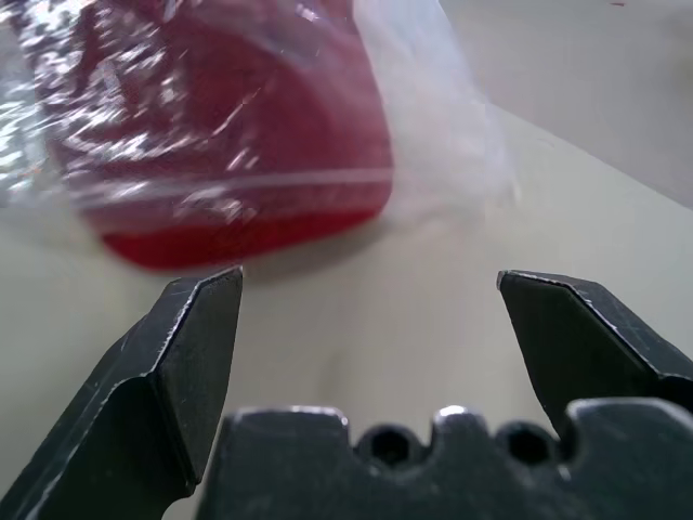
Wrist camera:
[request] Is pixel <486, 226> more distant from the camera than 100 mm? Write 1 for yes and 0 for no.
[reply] 1
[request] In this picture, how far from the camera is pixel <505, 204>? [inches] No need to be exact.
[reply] Around 7 in.
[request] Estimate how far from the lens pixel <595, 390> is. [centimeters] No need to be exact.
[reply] Around 7 cm.
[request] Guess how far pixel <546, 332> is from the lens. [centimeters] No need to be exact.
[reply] Around 8 cm.
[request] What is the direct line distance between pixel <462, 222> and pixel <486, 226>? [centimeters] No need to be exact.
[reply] Around 1 cm.
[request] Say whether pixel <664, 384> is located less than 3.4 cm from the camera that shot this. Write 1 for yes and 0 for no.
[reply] 0
